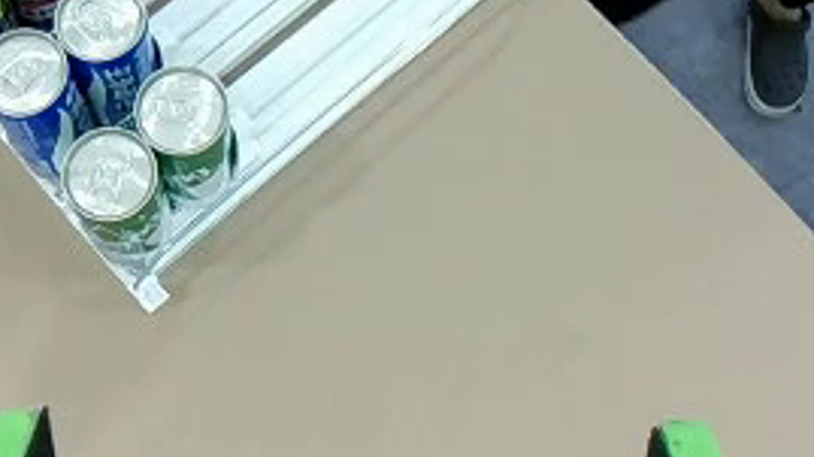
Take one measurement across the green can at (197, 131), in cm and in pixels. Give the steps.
True span ≈ 4.6 cm
Edges: (150, 143), (232, 124)
Apparent span = √((232 − 150)² + (143 − 124)²) = 84 px
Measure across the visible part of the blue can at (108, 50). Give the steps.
True span ≈ 4.7 cm
Edges: (74, 66), (151, 31)
Apparent span = √((151 − 74)² + (66 − 31)²) = 85 px
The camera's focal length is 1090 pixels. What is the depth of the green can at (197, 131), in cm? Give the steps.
Depth = focal length × true span / apparent span = 1090 × 4.6 / 84 = 59.7 cm
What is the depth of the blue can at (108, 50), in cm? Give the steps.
Depth = focal length × true span / apparent span = 1090 × 4.7 / 85 = 60.3 cm
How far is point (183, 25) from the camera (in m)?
0.74
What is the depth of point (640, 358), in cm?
70.1
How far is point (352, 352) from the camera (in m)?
0.69
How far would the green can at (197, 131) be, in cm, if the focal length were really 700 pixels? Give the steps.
Depth = focal length × true span / apparent span = 700 × 4.6 / 84 = 38.3 cm
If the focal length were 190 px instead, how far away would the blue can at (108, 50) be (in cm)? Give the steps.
Depth = focal length × true span / apparent span = 190 × 4.7 / 85 = 10.5 cm
